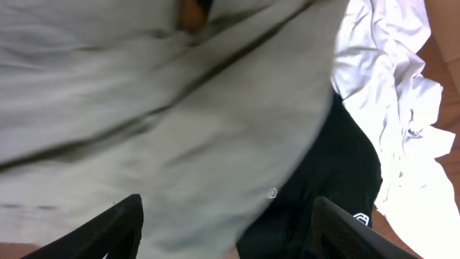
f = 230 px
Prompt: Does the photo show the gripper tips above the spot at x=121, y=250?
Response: yes

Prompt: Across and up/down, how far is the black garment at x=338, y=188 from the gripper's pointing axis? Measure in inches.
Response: right by 5.4in; down by 4.6in

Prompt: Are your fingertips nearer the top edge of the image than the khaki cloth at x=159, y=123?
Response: no

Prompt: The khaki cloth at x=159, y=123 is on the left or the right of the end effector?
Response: left

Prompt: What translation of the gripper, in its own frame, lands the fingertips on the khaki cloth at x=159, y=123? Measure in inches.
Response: left by 3.8in; down by 2.3in; forward by 8.9in

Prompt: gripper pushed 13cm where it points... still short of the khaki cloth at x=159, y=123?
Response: yes

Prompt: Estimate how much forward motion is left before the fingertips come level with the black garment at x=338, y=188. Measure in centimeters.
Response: ~16.1cm

